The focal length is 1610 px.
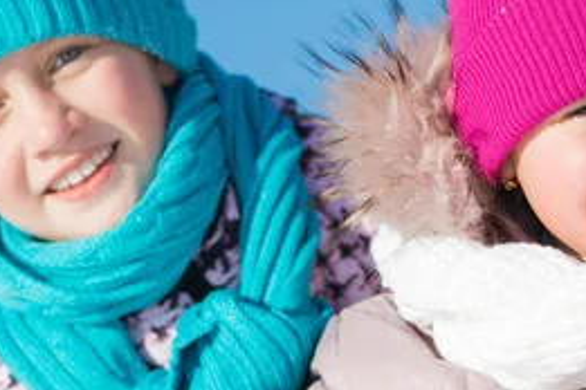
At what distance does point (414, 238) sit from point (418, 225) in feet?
0.08

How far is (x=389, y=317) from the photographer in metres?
2.41

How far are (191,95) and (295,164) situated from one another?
21cm

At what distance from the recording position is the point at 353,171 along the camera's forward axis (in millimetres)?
2438

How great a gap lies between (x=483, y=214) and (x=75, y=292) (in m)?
0.72

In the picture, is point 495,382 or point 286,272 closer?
point 495,382

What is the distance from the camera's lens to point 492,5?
2315 mm

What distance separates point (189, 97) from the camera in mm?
2780

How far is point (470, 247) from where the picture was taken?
7.53 ft

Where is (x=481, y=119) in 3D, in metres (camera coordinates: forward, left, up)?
(2.33, -0.27, 0.11)

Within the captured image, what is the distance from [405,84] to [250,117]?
0.55m

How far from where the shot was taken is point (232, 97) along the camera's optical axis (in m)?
2.88

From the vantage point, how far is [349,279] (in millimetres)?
2790

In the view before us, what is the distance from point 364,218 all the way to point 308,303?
278 mm

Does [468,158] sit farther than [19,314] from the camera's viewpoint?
No

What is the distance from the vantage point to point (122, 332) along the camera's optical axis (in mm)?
2725

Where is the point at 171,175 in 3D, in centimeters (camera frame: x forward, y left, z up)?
(266, 20, 3)

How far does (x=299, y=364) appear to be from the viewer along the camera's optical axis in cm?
257

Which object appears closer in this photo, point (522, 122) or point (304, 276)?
point (522, 122)

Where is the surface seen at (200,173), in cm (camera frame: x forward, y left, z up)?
(269, 15, 4)

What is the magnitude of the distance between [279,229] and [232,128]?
0.24m
